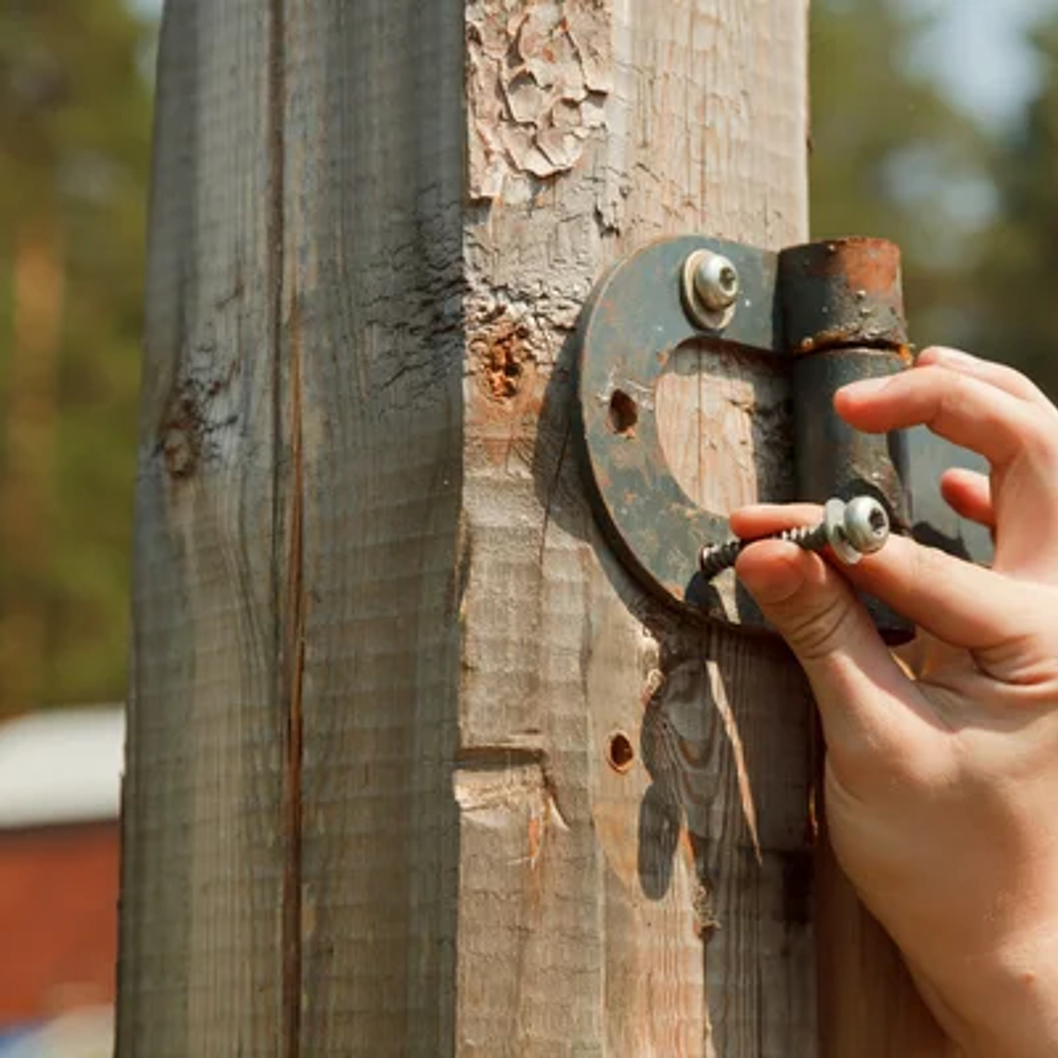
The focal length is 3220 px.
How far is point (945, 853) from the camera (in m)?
0.753
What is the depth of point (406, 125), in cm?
76.0
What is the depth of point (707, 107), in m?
0.790
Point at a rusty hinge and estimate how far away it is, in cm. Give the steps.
Location: (752, 318)
Opposite edges: (636, 572), (821, 244)
Span in pixels = sqrt((821 - 636)**2 + (572 - 244)**2) = 377 px
Actual span ~ 9.0 cm
Depth = focal length * actual span / span in pixels = 3220 * 9.0 / 377 = 76.9 cm
